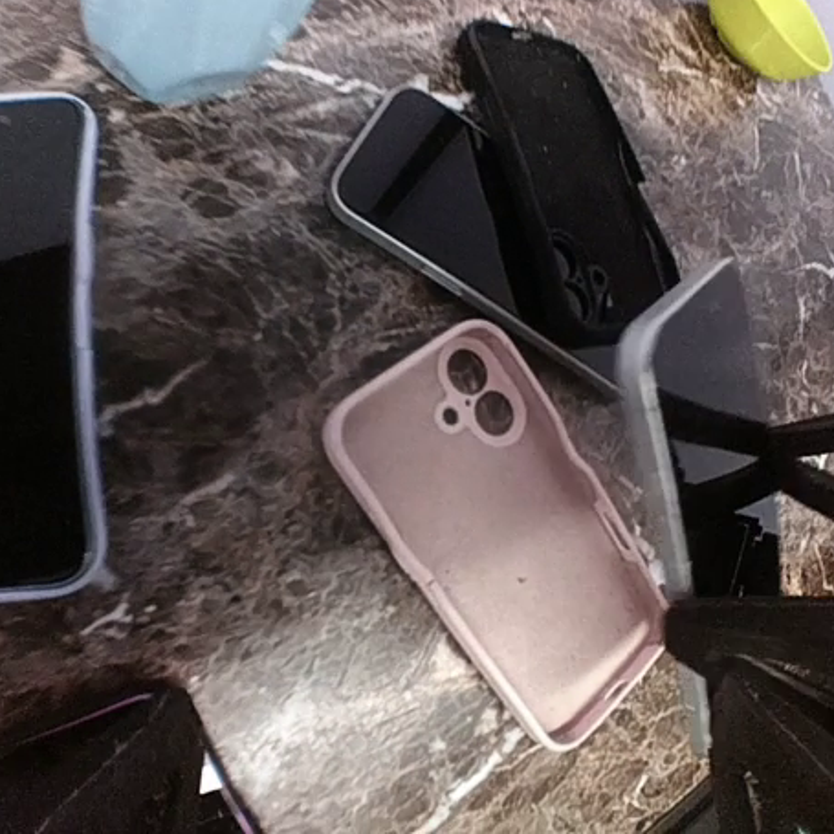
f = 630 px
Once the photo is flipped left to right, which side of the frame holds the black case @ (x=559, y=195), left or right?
left
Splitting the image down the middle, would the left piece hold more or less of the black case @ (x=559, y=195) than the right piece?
less
